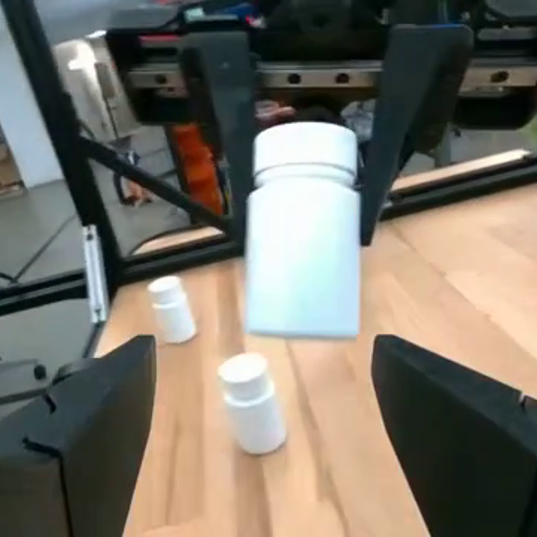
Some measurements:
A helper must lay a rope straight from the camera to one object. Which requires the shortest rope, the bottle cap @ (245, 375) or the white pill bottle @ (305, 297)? the white pill bottle
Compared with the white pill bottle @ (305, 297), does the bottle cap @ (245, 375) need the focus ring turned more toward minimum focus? no
